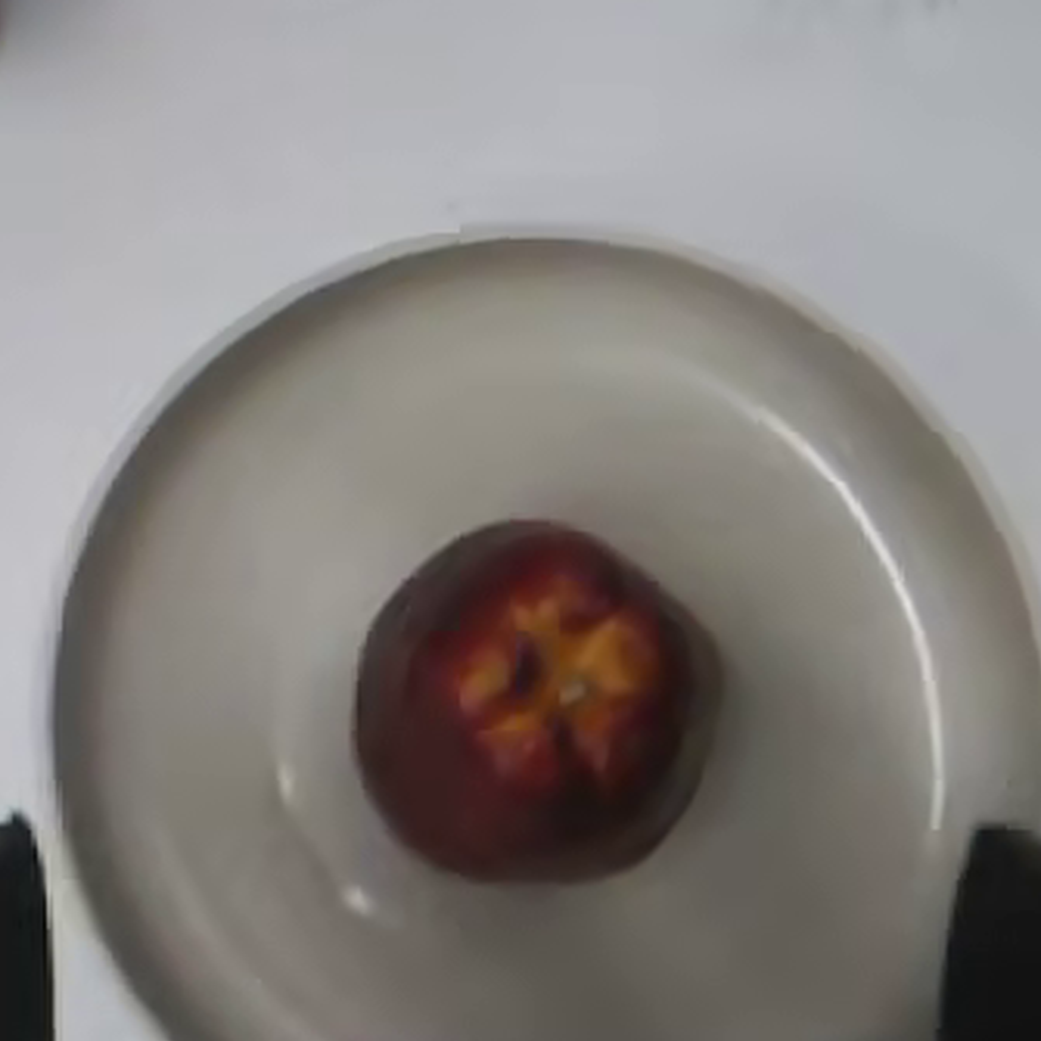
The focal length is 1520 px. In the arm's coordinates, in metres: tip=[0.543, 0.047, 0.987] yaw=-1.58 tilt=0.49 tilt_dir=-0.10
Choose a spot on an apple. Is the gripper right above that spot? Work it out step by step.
Apple: at (536, 700)
Spot straight below the gripper: (433, 806)
Gap right in the picture ≈ 0.017 m
Gap up in the picture ≈ 0.019 m
Picture right, in the arm's axes = (cos(yaw), sin(yaw)) = (cos(-1.58), sin(-1.58)) = (-0.009, -1.000)
Picture up, in the arm's axes = (-sin(yaw), cos(yaw)) = (1.000, -0.009)
Move = gap right × picture right + gap up × picture up = 0.017 × (-0.009, -1.000) + 0.019 × (1.000, -0.009) = (0.019, -0.017) m
New position = tip + move = (0.543, 0.047) + (0.019, -0.017) = (0.562, 0.030) m
Distance to move = √(0.019² + (-0.017)²) = 0.025 m
Lined up (within 0.02 m)? 0.025 ≥ 0.02, so no
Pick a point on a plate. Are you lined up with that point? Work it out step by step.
Plate: at (834, 613)
Spot straight below the gripper: (433, 806)
Gap right in the picture ≈ 0.090 m
Gap up in the picture ≈ 0.040 m
Picture right, in the arm's axes = (cos(yaw), sin(yaw)) = (cos(-1.58), sin(-1.58)) = (-0.009, -1.000)
Picture up, in the arm's axes = (-sin(yaw), cos(yaw)) = (1.000, -0.009)
Move = gap right × picture right + gap up × picture up = 0.090 × (-0.009, -1.000) + 0.040 × (1.000, -0.009) = (0.039, -0.090) m
New position = tip + move = (0.543, 0.047) + (0.039, -0.090) = (0.582, -0.043) m
Distance to move = √(0.039² + (-0.090)²) = 0.098 m
Lined up (within 0.02 m)? 0.098 ≥ 0.02, so no
